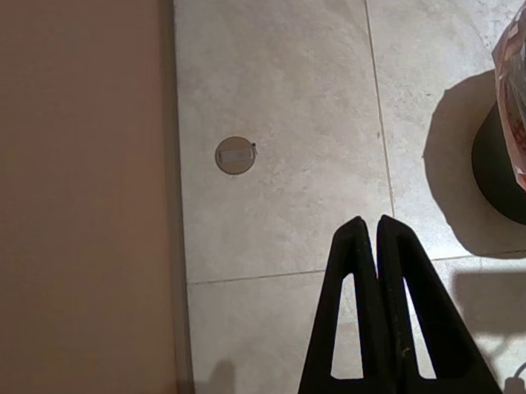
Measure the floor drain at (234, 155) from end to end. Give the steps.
Real span ≈ 6.0 cm
Edge pixels: (215, 155), (255, 155)
Span in pixels = 255 - 215 = 40 px
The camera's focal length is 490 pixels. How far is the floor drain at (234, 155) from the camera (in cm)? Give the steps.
Depth = focal length * real span / span in pixels = 490 * 6.0 / 40 = 73.5 cm
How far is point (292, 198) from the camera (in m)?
0.710
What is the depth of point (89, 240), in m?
0.438
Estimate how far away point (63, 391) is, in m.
0.392
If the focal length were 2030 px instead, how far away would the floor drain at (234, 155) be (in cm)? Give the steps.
Depth = focal length * real span / span in pixels = 2030 * 6.0 / 40 = 304.5 cm
